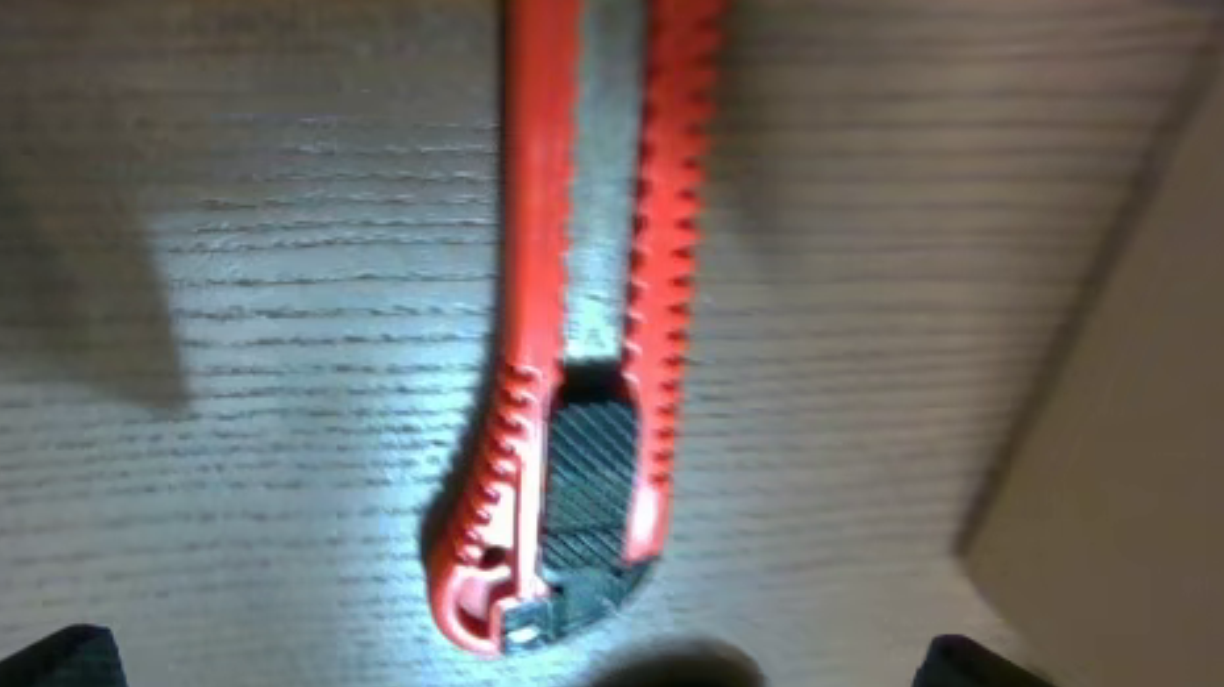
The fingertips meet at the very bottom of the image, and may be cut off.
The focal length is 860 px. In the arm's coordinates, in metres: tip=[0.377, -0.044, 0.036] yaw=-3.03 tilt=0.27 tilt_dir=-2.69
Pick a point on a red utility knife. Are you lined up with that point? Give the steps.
Red utility knife: pixel (554, 530)
Going straight down, the gripper lands at: (438, 495)
Error right in the image: about 0.016 m
Error up in the image: about -0.006 m
Image right, in the arm's axes = (cos(yaw), sin(yaw)) = (cos(-3.03), sin(-3.03)) = (-0.994, -0.111)
Image up, in the arm's axes = (-sin(yaw), cos(yaw)) = (0.111, -0.994)
Move = error right * image right + error up * image up = 0.016 * (-0.994, -0.111) + (-0.006) * (0.111, -0.994) = (-0.017, 0.004) m
Target = tip + move = (0.377, -0.044) + (-0.017, 0.004) = (0.360, -0.040) m
Length of the move = sqrt((-0.017)^2 + 0.004^2) = 0.017 m
Lined up (within 0.02 m)? 0.017 < 0.02, so yes
